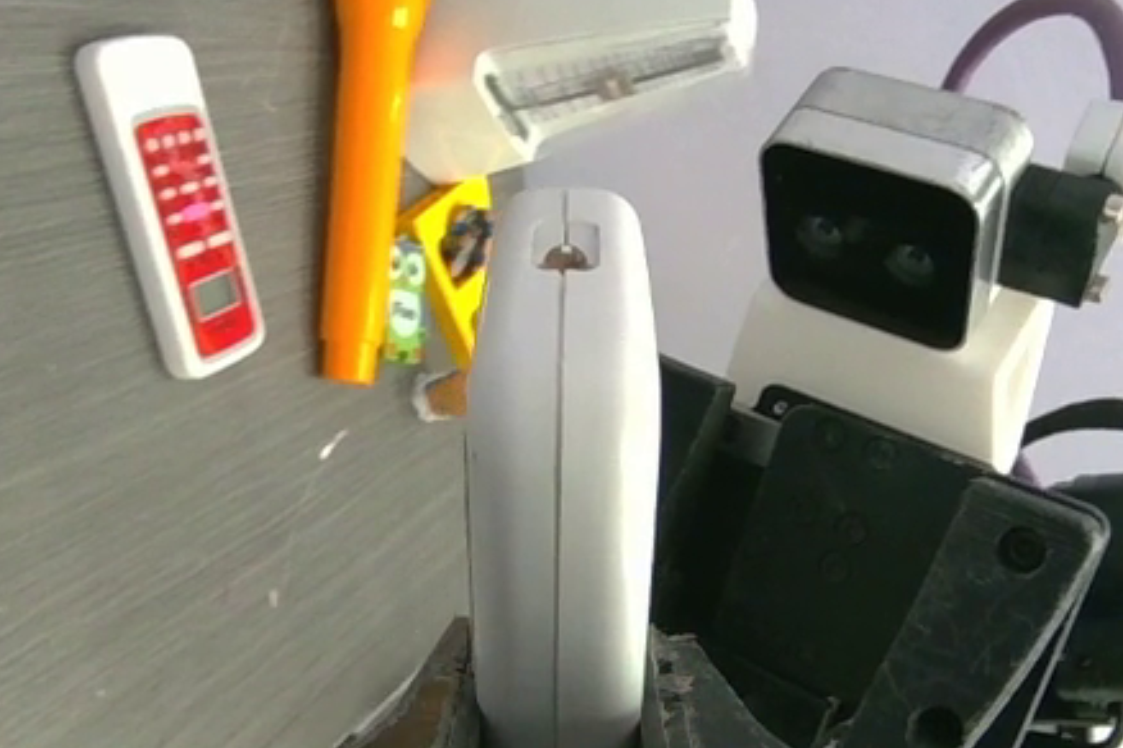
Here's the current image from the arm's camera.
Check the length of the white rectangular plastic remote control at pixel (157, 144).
It comes to about 13.4 centimetres.
